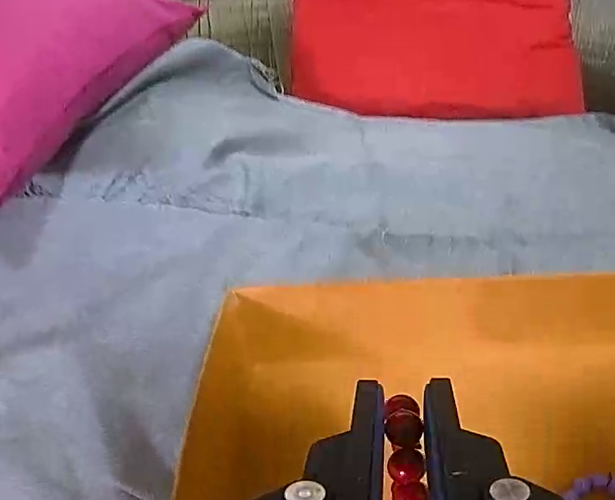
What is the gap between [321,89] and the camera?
0.62 meters

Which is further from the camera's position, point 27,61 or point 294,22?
point 294,22

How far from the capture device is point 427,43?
0.60 metres

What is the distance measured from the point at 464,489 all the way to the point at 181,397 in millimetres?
235

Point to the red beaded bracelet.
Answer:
(407, 479)

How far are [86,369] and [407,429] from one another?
25.8 centimetres

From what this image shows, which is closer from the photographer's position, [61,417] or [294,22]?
[61,417]

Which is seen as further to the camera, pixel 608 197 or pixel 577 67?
pixel 577 67

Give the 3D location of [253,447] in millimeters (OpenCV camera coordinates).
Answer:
(-30, 101, 250)

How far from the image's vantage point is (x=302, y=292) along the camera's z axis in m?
0.26

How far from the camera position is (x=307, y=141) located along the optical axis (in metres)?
0.49

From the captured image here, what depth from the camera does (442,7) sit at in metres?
0.60

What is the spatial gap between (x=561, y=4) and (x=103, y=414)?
2.372 ft

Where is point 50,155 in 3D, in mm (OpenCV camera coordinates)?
(-212, -76, 375)

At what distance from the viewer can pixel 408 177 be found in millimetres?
435

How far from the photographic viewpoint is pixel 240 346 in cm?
26.7

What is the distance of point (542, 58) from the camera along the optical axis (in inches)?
23.08

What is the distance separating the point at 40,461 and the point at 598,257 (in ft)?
1.32
